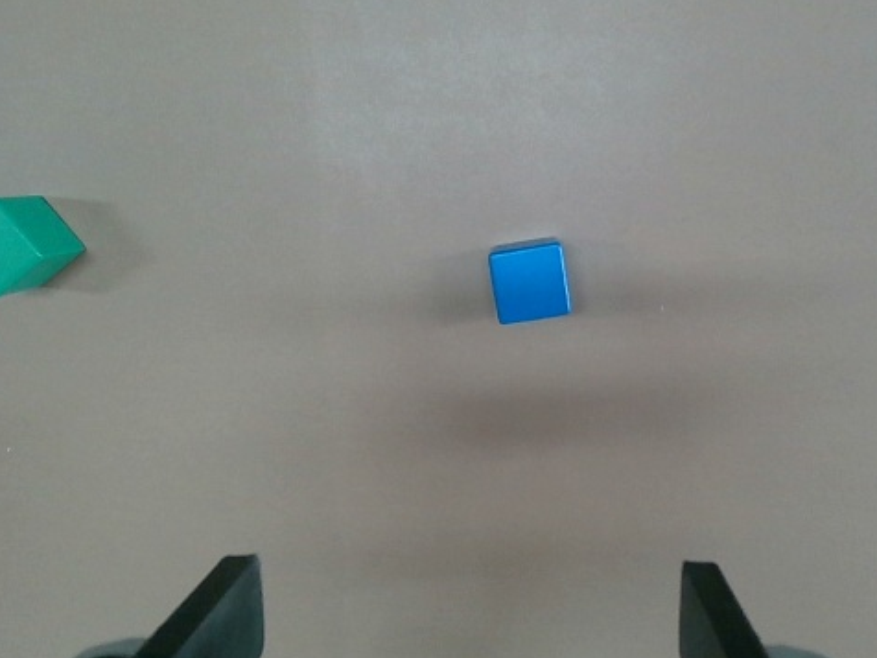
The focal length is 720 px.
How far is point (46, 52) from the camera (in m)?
0.49
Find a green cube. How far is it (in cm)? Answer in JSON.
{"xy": [13, 244], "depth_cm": 47.2}
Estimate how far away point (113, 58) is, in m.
0.49
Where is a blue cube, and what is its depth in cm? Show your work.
Pixel: (529, 275)
Edge pixels: (523, 244), (536, 319)
Apparent size = √((536 − 523)² + (319 − 244)²) = 76 px
Actual size ≈ 5.1 cm
Distance = focal length × actual size ÷ apparent size = 720 × 5.1 ÷ 76 = 48.3 cm
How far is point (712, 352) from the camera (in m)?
0.54
